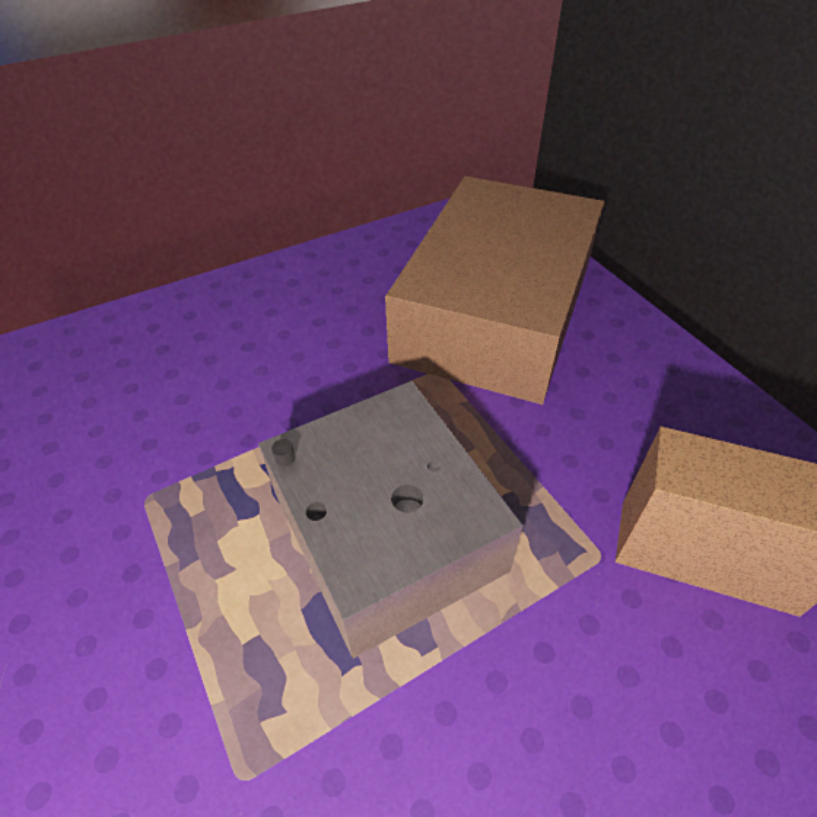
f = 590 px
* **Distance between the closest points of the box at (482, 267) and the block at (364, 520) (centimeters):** 8.3 cm
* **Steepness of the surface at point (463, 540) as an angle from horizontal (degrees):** 0 deg
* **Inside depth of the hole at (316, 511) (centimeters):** 1.9 cm
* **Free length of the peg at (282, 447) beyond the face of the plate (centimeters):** 1.4 cm
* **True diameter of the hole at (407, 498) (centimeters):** 2.5 cm
